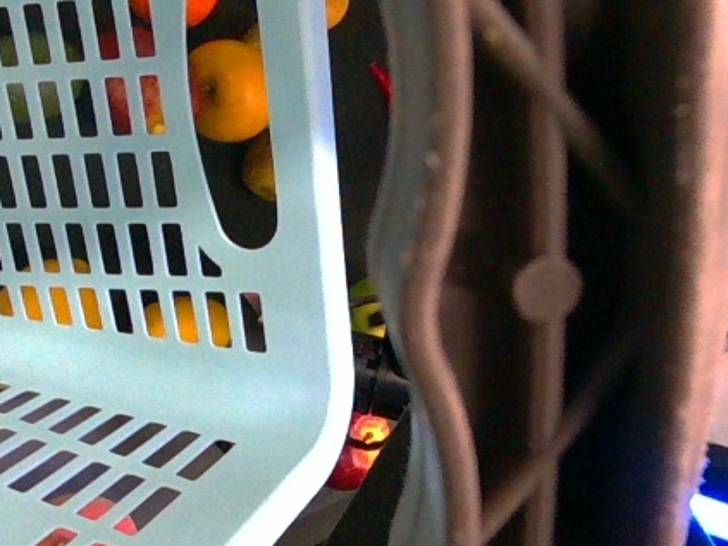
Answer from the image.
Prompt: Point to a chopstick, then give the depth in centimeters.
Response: No chopstick in view, so I can't say.

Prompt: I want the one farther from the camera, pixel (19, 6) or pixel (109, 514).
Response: Pixel (19, 6).

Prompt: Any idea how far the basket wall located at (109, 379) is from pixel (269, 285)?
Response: ~8.6 centimetres.

